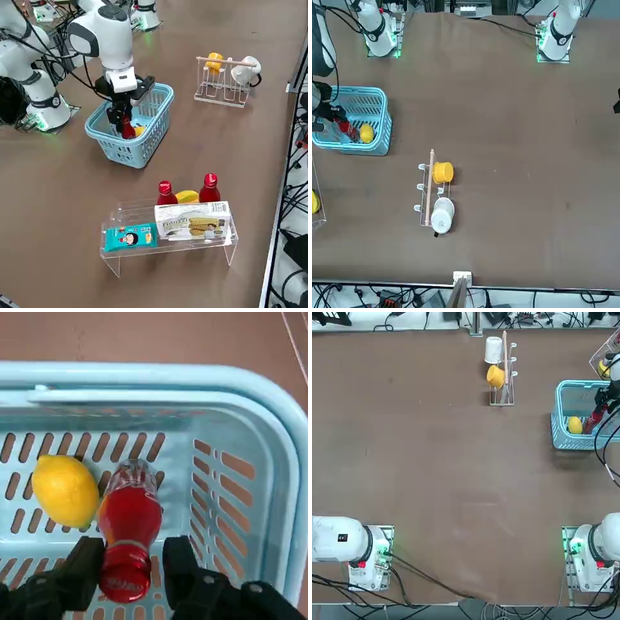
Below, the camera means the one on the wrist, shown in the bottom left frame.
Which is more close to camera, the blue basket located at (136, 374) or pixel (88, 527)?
the blue basket located at (136, 374)
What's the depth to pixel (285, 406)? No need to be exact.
approx. 12 cm
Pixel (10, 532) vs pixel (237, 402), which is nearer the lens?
pixel (237, 402)
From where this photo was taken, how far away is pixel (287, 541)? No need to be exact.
approx. 14 cm
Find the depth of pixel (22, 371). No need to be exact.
approx. 11 cm
